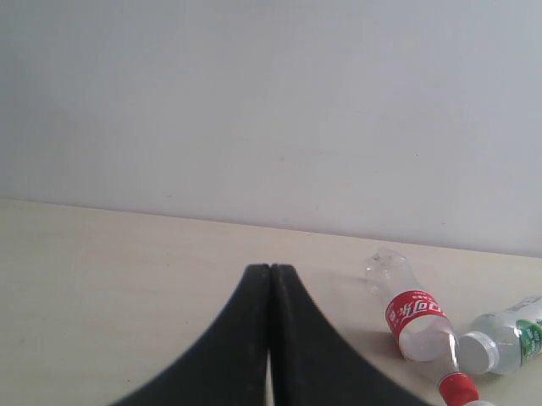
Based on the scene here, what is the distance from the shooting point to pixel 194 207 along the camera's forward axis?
69.7cm

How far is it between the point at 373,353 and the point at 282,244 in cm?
24.1

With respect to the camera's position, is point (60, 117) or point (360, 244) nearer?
point (60, 117)

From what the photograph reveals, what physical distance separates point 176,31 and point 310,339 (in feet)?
1.928

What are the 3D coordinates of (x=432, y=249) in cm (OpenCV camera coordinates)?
(29.2, 11.6, 75.1)

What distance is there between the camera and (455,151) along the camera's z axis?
716mm

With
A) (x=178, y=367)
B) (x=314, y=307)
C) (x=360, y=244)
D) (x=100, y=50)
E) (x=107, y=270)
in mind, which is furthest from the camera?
(x=360, y=244)

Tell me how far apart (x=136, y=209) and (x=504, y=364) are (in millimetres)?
546

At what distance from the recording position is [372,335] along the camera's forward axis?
0.488 metres

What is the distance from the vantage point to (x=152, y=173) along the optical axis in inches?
26.30

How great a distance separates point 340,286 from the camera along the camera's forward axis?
0.578 metres

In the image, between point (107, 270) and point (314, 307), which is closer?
point (314, 307)

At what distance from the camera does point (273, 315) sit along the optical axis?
97 mm

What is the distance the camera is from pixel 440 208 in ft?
2.477

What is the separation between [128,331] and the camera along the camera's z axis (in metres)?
0.429

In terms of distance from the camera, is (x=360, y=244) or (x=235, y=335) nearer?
(x=235, y=335)

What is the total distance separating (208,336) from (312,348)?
0.76 inches

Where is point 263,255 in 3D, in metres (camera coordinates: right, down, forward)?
(-0.008, 0.107, 0.623)

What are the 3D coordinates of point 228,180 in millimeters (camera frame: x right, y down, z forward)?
(-68, -6, 685)

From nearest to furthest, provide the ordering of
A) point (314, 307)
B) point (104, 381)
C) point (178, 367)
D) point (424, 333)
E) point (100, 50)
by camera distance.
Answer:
point (178, 367), point (314, 307), point (104, 381), point (424, 333), point (100, 50)

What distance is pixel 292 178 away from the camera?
696 mm

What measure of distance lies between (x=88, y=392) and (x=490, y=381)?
0.402 m

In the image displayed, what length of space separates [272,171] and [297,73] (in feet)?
0.529
